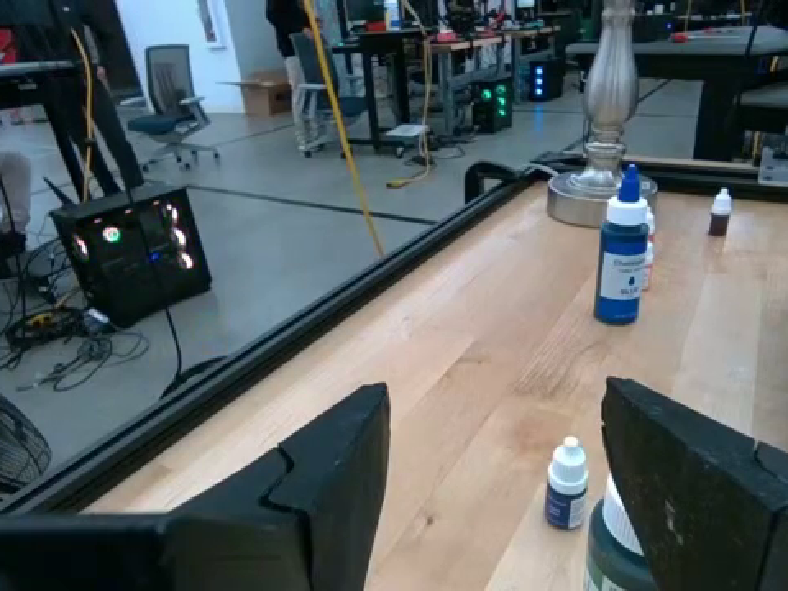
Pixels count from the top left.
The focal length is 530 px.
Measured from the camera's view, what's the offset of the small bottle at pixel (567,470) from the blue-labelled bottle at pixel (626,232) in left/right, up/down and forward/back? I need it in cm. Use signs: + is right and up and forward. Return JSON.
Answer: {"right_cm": -7.6, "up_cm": -12.4, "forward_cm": -14.4}
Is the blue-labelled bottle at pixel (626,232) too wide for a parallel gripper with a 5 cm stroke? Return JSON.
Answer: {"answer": false}
